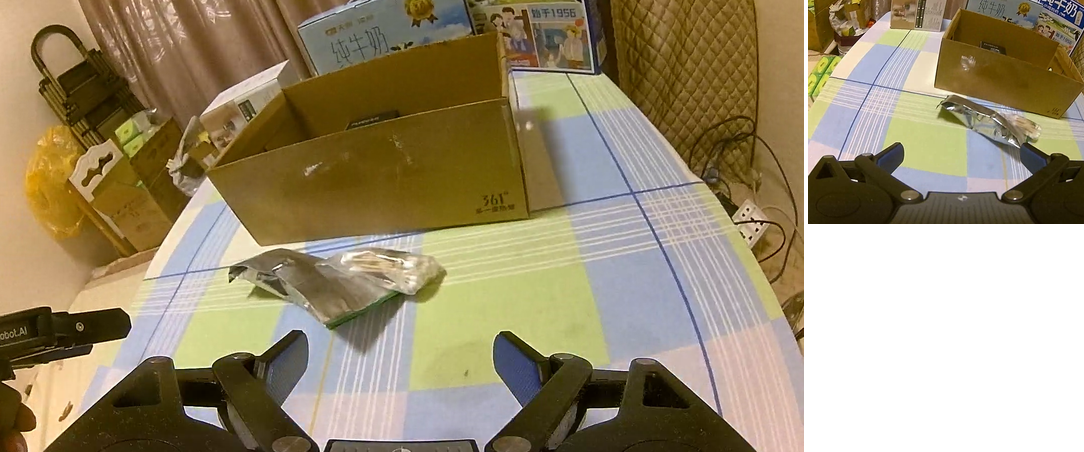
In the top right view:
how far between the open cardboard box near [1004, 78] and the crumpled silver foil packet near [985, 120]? That's roughly 9.9 cm.
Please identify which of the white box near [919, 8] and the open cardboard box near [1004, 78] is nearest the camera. I'd say the open cardboard box.
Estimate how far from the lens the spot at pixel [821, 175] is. Looks like 7.0 cm.
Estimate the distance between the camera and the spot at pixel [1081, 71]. Approximately 70.0 cm.
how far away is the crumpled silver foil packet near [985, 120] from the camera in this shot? 31.2 cm, roughly.
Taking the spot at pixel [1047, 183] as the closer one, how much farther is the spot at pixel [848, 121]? Depth difference is 24.1 cm.
